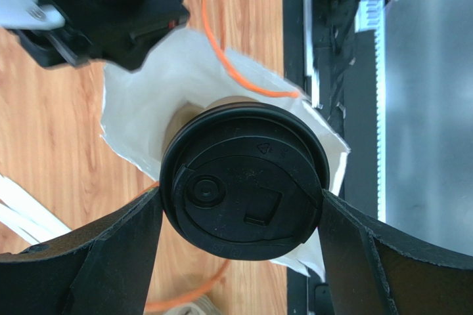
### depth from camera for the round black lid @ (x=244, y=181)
13.2 cm

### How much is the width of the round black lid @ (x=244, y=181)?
7.8 cm

